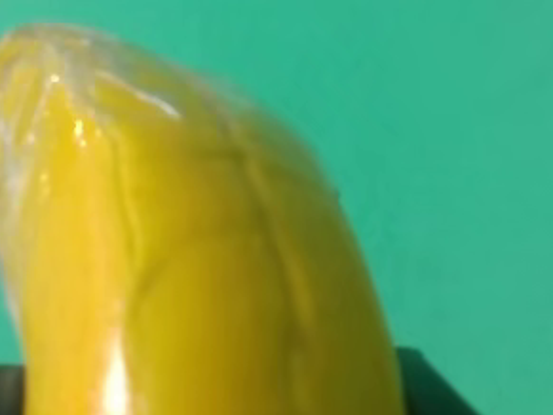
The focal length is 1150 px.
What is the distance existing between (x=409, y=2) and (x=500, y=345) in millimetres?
125

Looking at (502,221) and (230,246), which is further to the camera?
(502,221)

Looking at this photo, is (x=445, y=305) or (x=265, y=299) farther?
(x=445, y=305)

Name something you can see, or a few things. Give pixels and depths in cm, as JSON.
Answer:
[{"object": "banana", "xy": [175, 267], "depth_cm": 9.1}]

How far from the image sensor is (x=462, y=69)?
14.42 inches

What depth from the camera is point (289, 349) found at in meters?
0.09

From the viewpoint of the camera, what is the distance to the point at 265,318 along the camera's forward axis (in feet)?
0.29

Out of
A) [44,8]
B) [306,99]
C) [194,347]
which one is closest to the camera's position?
[194,347]

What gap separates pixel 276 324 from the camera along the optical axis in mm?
90

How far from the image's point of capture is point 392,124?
38.3cm

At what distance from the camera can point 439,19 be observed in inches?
14.93

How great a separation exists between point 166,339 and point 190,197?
0.01 meters

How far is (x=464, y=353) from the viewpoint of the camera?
337mm

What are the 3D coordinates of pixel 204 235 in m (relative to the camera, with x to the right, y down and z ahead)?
(-0.006, 0.002, 0.092)

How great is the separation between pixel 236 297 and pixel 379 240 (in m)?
0.29

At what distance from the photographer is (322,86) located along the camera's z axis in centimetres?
41.5

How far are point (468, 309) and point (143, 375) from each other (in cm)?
26.0

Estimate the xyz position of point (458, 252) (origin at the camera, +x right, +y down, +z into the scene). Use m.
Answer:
(0.053, 0.013, 0.348)
